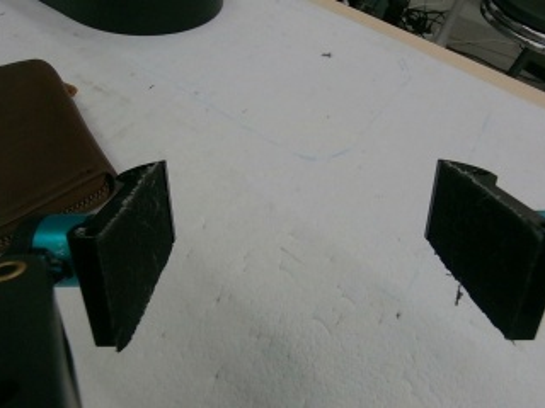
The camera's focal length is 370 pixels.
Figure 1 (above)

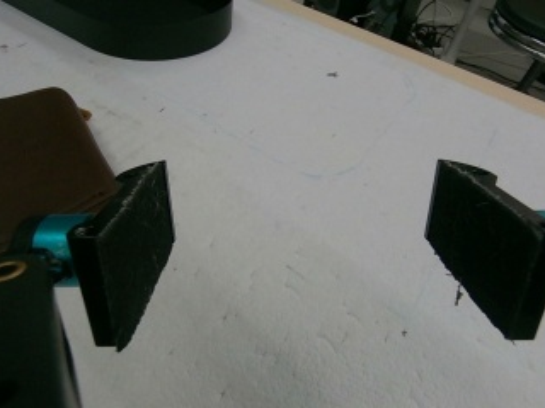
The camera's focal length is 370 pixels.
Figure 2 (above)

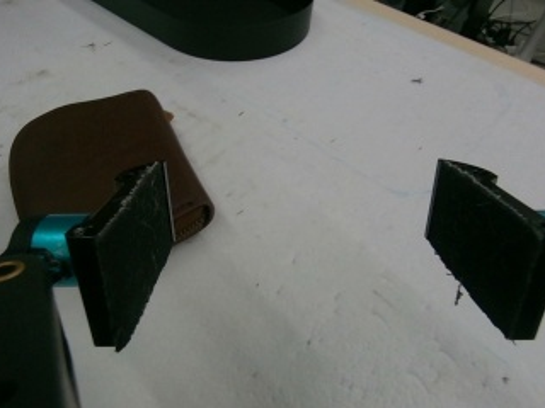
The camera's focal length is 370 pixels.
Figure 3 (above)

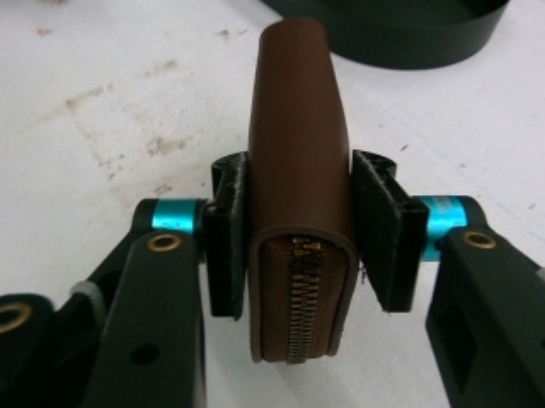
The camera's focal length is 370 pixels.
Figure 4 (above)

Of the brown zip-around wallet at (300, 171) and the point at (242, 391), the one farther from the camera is the point at (242, 391).
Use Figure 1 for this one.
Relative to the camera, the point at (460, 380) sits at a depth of 0.165 m.
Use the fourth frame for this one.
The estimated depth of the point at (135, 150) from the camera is 0.207 m.
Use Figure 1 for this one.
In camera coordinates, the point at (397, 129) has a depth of 0.270 m.
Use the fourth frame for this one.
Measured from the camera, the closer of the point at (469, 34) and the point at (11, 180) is the point at (11, 180).
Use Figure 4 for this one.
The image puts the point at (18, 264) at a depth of 0.167 m.
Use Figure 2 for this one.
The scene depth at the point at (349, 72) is 0.335 m.
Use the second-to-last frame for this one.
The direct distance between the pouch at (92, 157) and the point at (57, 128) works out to 0.033 m.
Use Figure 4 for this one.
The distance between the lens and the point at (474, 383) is 0.063 m.
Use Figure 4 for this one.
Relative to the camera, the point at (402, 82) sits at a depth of 0.239 m.
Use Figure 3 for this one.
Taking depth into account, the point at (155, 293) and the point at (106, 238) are 0.113 m apart.
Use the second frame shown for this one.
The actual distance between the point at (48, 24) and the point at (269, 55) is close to 0.203 m.
